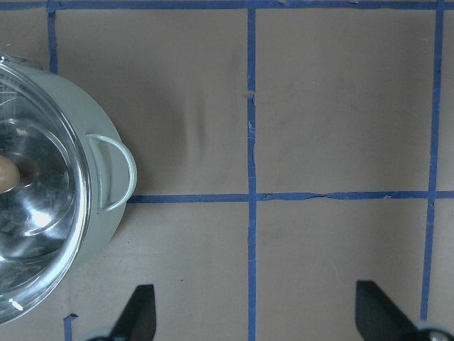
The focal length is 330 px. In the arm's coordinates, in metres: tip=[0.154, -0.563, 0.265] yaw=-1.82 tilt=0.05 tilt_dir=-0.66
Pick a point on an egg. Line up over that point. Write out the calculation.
Egg: at (10, 177)
Going straight down, the gripper lands at: (234, 207)
Offset right in the image ≈ -0.234 m
Offset up in the image ≈ 0.048 m
Image right, in the arm's axes = (cos(yaw), sin(yaw)) = (cos(-1.82), sin(-1.82)) = (-0.247, -0.969)
Image up, in the arm's axes = (-sin(yaw), cos(yaw)) = (0.969, -0.247)
Move = offset right × image right + offset up × image up = -0.234 × (-0.247, -0.969) + 0.048 × (0.969, -0.247) = (0.104, 0.215) m
New position = tip + move = (0.154, -0.563) + (0.104, 0.215) = (0.258, -0.348) m
Length of the move = √(0.104² + 0.215²) = 0.239 m
Already lined up (within 0.02 m)? 0.239 ≥ 0.02, so no
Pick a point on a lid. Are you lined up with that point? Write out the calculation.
Lid: at (43, 174)
Going straight down, the gripper lands at: (234, 207)
Offset right in the image ≈ -0.219 m
Offset up in the image ≈ 0.049 m
Image right, in the arm's axes = (cos(yaw), sin(yaw)) = (cos(-1.82), sin(-1.82)) = (-0.247, -0.969)
Image up, in the arm's axes = (-sin(yaw), cos(yaw)) = (0.969, -0.247)
Move = offset right × image right + offset up × image up = -0.219 × (-0.247, -0.969) + 0.049 × (0.969, -0.247) = (0.102, 0.200) m
New position = tip + move = (0.154, -0.563) + (0.102, 0.200) = (0.256, -0.363) m
Length of the move = √(0.102² + 0.200²) = 0.225 m
Lined up (within 0.02 m)? 0.225 ≥ 0.02, so no
